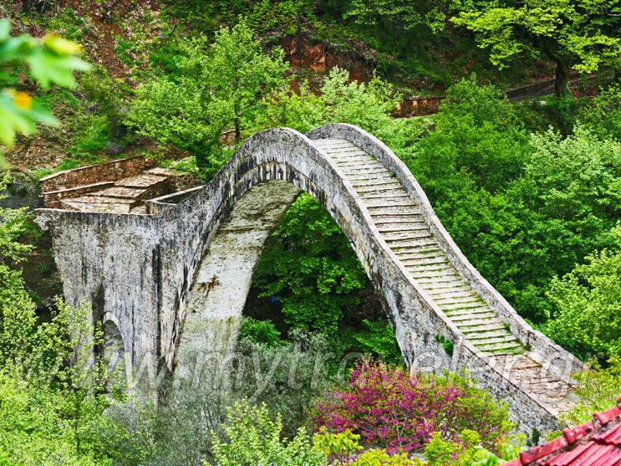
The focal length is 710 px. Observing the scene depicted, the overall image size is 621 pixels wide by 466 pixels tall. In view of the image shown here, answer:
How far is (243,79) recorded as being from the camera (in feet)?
93.9

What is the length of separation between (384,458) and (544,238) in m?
14.9

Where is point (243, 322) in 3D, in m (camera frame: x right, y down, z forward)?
(-2.30, 3.08, 24.46)

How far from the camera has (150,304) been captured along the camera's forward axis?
75.3 ft

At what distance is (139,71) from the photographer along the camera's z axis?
38046mm

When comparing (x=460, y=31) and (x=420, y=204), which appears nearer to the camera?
(x=420, y=204)

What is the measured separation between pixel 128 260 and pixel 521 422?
49.7 feet

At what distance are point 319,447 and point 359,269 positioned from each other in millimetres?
14139

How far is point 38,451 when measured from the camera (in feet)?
48.5

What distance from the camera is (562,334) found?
1842 centimetres

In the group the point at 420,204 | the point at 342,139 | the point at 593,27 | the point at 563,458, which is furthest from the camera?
the point at 593,27

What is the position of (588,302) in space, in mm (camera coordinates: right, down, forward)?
(6809, 1697, 17418)

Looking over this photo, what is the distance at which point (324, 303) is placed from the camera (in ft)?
80.0

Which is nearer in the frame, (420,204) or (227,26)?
(420,204)

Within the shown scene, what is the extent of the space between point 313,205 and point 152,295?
19.7 feet

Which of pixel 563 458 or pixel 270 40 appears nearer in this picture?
pixel 563 458

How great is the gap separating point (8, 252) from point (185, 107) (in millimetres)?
8558

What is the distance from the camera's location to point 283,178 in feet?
59.3

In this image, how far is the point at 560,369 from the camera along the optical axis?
12523 mm

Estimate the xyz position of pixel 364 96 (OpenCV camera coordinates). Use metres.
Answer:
(1.95, -4.90, 25.60)

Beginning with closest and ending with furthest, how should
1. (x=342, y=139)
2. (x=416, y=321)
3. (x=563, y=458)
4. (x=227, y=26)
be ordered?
(x=563, y=458) → (x=416, y=321) → (x=342, y=139) → (x=227, y=26)

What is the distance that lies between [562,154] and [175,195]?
1369cm

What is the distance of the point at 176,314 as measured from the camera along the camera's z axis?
71.5ft
